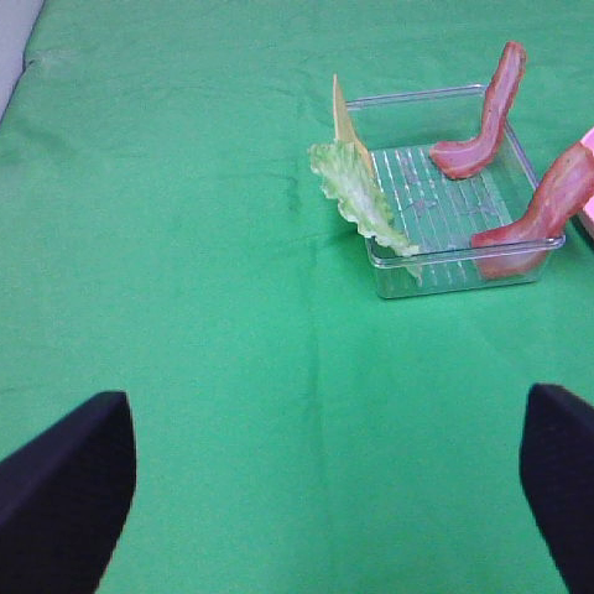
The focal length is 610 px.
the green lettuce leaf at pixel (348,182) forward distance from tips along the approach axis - 32.1 cm
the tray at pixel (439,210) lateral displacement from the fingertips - right by 10.0 cm
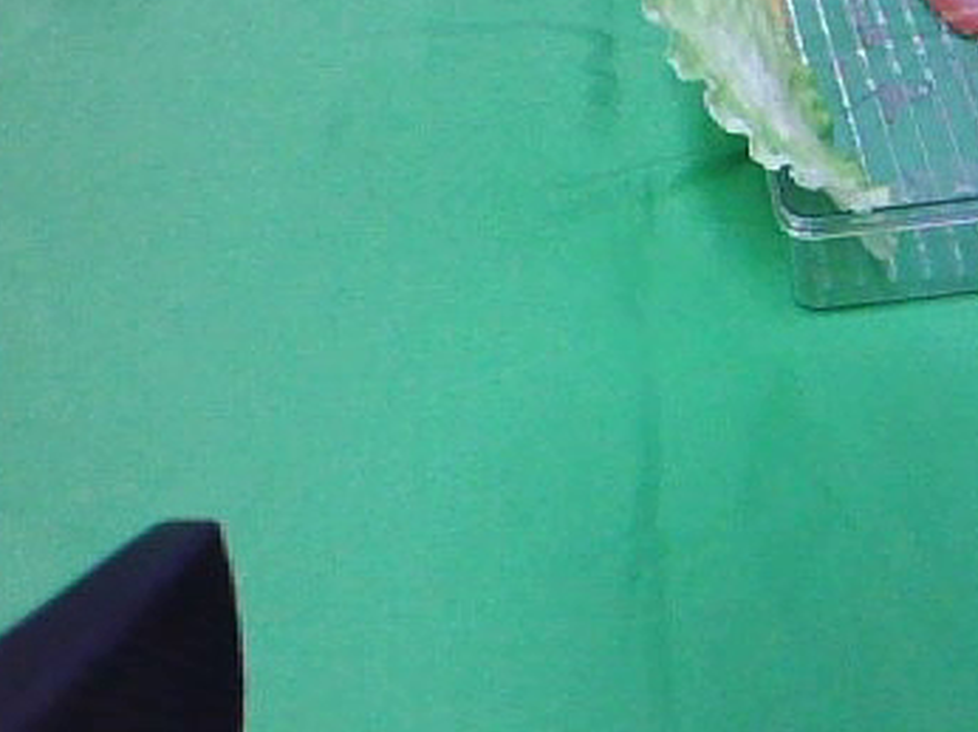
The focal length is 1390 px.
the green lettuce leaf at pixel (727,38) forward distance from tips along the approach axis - 32.4 cm
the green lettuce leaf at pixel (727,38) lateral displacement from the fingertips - right by 2.1 cm
